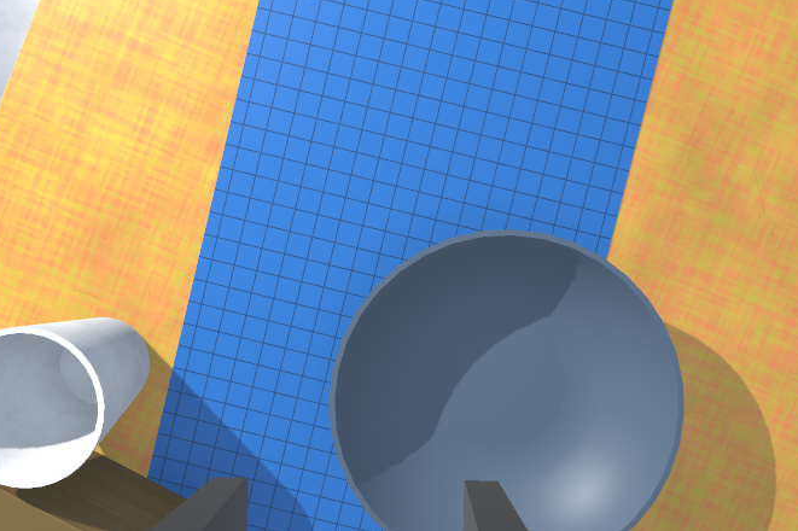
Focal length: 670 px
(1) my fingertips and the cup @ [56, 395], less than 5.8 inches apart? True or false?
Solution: False
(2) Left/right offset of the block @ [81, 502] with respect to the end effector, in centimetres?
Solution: My estimate is 15.9 centimetres left.
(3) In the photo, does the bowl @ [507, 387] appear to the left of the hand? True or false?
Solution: False
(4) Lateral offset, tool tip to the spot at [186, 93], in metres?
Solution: Something like 0.118 metres left.
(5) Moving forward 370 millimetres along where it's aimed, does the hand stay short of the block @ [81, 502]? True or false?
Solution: False
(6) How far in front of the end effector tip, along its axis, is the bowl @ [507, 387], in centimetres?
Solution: 25.2 centimetres from the fingertips.
